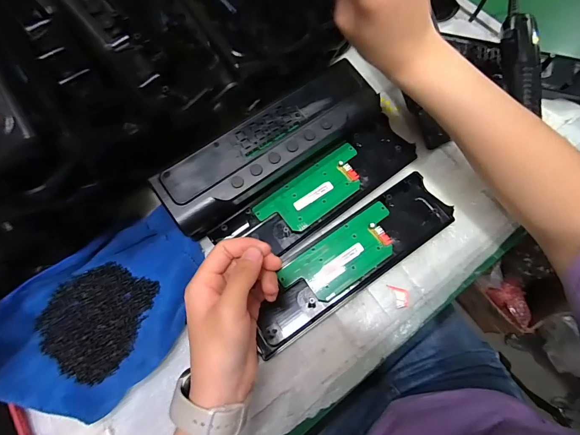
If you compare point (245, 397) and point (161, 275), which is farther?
point (161, 275)

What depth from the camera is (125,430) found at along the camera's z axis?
1.019 ft

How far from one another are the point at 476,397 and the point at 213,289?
38.0 centimetres

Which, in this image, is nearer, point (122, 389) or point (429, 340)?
point (122, 389)

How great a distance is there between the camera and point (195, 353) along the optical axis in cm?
24.6

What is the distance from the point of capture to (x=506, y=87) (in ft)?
1.242

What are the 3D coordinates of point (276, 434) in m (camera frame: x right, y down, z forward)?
(-0.012, 0.201, 0.304)

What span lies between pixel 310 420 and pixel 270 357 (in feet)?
0.221

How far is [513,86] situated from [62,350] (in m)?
0.559

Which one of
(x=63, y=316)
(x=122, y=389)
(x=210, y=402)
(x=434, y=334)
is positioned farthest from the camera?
(x=434, y=334)

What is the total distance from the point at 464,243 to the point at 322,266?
0.521 ft

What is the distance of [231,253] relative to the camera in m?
0.281

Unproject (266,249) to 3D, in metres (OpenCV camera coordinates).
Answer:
(-0.019, 0.027, 0.278)

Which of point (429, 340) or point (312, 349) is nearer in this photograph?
point (312, 349)

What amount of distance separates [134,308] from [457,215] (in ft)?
1.176

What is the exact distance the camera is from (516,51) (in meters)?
0.371

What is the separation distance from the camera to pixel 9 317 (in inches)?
12.82

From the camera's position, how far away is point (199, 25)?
321mm

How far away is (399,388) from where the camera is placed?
17.71 inches

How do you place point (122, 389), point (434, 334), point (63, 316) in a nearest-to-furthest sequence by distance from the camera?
1. point (122, 389)
2. point (63, 316)
3. point (434, 334)

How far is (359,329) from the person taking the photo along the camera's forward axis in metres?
0.327

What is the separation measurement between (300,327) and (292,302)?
26 mm

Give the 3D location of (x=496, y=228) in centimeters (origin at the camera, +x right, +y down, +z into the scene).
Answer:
(23.0, 1.2, 35.6)
